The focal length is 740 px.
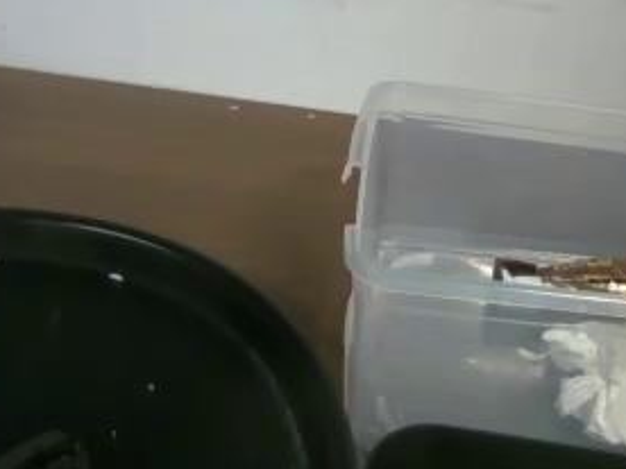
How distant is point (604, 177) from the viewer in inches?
15.91

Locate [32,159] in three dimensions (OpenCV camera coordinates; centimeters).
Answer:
(-18.3, -5.1, 52.5)

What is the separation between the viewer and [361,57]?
1.969 feet

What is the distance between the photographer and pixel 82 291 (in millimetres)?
396

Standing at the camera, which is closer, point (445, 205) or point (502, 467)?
point (502, 467)

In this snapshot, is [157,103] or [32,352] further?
[157,103]

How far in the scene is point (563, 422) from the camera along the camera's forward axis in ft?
0.956

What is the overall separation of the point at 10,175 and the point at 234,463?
0.920ft

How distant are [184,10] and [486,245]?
32.3 centimetres

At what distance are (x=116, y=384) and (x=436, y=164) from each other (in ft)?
0.647

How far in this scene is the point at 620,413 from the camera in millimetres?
292

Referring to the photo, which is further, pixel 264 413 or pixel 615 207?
pixel 615 207

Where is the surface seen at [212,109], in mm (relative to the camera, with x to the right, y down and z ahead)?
(-78, -101, 610)

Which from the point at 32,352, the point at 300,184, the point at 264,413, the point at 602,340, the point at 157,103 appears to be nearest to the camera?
the point at 602,340

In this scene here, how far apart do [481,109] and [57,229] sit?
23.6cm

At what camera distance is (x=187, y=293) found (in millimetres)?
393

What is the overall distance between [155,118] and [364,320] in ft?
1.246

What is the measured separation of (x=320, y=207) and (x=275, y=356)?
0.520 feet

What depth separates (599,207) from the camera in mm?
419

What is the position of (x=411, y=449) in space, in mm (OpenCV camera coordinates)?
(37, 79, 273)

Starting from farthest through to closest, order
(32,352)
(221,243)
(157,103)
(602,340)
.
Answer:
(157,103)
(221,243)
(32,352)
(602,340)

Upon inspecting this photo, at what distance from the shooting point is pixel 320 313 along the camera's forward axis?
0.393m

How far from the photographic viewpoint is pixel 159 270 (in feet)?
1.320
